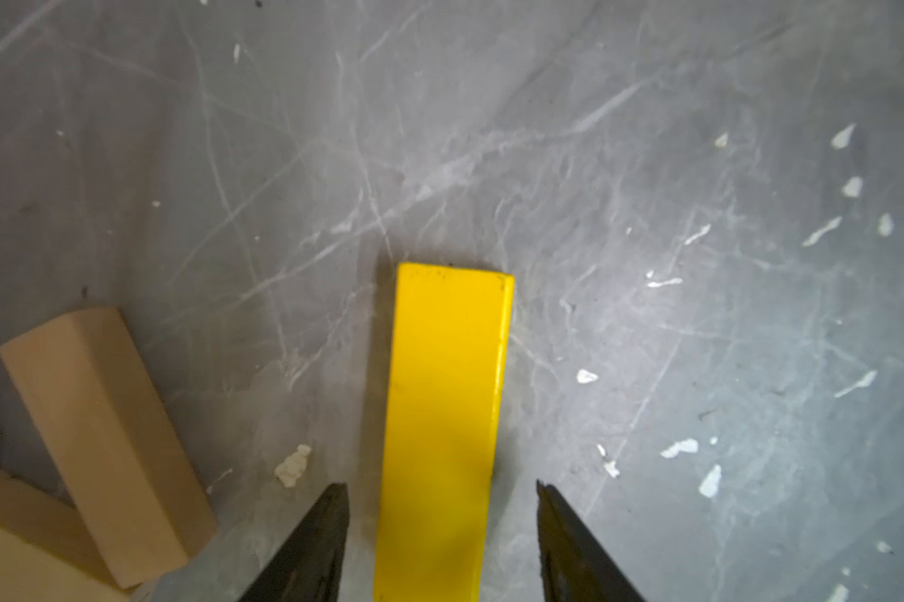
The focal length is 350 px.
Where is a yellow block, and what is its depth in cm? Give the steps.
Position in the image: (454, 304)
Endpoints: (385, 435), (494, 446)
Size in the image = √((494 − 385)² + (446 − 435)²) = 110 px
True size ≈ 2.9 cm
Depth = focal length × true size ÷ size in the image = 350 × 2.9 ÷ 110 = 9.2 cm
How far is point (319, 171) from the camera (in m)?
0.102
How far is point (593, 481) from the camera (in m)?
0.108
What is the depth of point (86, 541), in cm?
11.2
